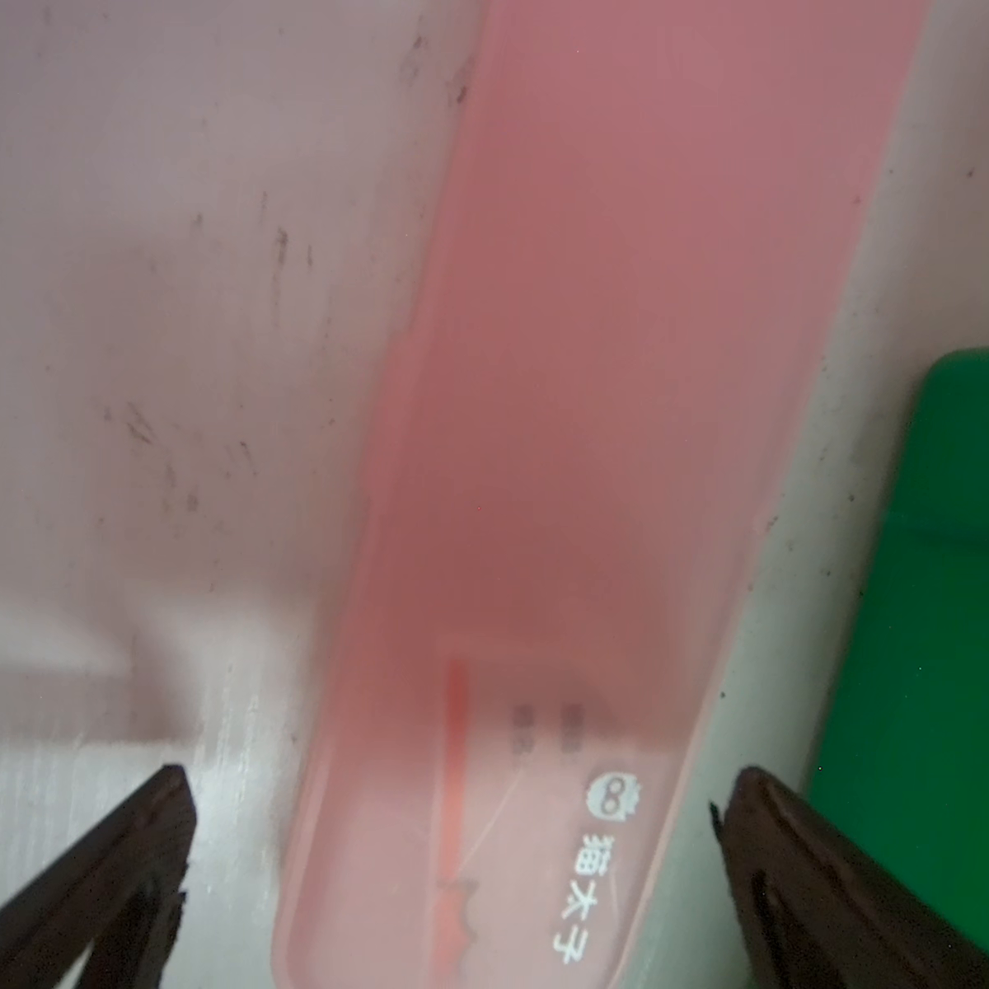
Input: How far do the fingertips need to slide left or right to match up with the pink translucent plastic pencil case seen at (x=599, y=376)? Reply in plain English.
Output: From here, 2.8 cm right.
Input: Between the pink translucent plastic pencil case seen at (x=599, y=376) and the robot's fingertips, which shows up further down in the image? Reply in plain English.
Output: In the image, the robot's fingertips appear further down.
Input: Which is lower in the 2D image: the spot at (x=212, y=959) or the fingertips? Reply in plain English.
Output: In the 2D image, the spot at (x=212, y=959) appears lower than the fingertips.
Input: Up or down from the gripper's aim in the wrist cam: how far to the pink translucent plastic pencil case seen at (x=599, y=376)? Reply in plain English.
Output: Shift 5.7 cm up to line up.
